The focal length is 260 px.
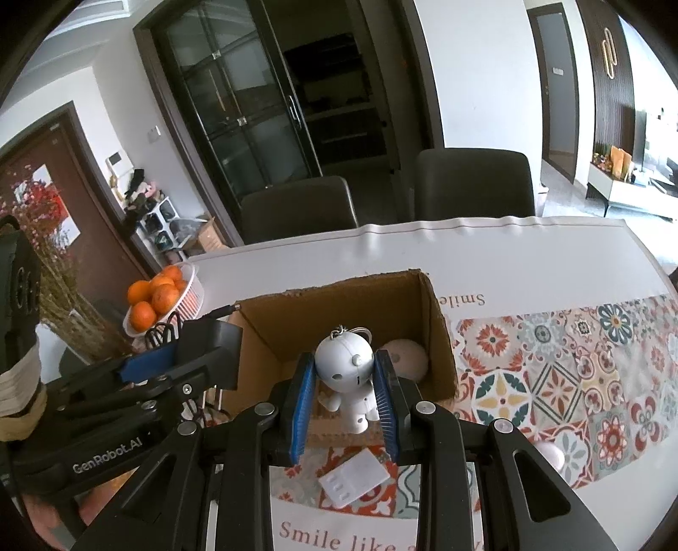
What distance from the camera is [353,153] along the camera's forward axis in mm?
2904

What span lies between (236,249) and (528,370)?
77.2 cm

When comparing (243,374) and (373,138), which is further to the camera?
(373,138)

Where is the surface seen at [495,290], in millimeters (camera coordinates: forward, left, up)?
(401, -265, 2)

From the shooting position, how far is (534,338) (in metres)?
0.32

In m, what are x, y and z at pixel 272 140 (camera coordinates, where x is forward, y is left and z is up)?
(1.338, 0.424, 0.908)

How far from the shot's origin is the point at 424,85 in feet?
2.96

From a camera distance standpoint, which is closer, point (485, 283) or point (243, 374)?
point (243, 374)

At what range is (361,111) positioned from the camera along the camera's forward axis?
251.1 centimetres

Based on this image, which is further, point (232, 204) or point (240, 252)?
point (232, 204)

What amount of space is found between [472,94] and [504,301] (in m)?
1.15

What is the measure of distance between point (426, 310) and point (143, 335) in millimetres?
575

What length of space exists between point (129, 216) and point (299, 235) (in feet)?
5.42

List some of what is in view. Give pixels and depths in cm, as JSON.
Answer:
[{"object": "small white blister pack", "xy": [353, 476], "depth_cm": 25.1}, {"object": "box", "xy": [334, 305], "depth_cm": 30.4}]

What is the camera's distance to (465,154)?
0.63m

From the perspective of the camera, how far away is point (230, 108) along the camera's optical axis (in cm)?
118.0

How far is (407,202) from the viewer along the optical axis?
1.63m

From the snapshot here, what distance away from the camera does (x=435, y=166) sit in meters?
0.67
